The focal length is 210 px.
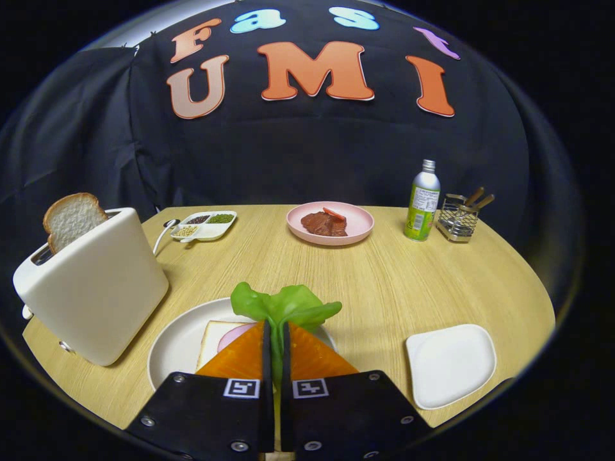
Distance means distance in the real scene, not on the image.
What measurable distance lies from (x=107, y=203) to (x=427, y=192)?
3.741 feet

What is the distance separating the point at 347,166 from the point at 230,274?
55.7 cm

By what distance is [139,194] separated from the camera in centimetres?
75.5

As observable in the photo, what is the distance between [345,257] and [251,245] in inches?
7.96

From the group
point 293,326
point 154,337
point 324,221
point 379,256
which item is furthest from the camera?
point 324,221

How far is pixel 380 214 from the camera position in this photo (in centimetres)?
61.8

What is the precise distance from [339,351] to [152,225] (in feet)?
2.215

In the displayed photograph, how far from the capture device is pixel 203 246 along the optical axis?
0.432m

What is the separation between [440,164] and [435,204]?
36.1cm

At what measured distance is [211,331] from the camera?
192mm

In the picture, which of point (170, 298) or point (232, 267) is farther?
point (232, 267)

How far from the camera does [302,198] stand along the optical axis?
0.775m

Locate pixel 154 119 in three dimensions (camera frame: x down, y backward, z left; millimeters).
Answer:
(-621, -648, 683)

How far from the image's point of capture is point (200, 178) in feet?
2.620

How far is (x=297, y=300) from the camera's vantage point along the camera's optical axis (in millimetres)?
166

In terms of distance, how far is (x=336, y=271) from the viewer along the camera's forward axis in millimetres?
360

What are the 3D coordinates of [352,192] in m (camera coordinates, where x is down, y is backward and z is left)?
(-0.157, -0.735, -0.162)

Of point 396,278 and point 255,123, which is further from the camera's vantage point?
point 255,123

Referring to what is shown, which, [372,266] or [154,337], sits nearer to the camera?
[154,337]

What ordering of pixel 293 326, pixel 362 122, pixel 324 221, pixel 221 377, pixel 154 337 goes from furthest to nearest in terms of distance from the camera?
pixel 362 122, pixel 324 221, pixel 154 337, pixel 293 326, pixel 221 377

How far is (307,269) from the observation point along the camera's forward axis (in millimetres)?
364

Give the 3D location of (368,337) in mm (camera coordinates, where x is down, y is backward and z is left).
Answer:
(148, -221, -80)

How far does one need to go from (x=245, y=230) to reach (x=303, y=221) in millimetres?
149
